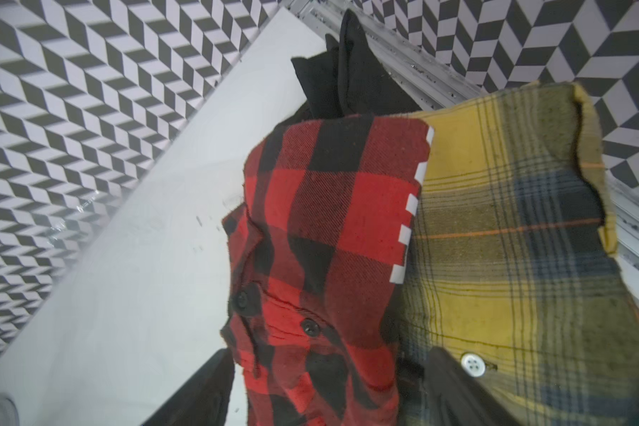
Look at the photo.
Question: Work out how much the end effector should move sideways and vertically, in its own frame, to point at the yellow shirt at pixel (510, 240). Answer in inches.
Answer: Right by 3.9 in, then up by 1.0 in.

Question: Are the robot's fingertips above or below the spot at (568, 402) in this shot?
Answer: Above.

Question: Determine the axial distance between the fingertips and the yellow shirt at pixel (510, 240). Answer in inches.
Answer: 1.5 in.

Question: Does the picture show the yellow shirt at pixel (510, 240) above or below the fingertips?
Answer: Above.

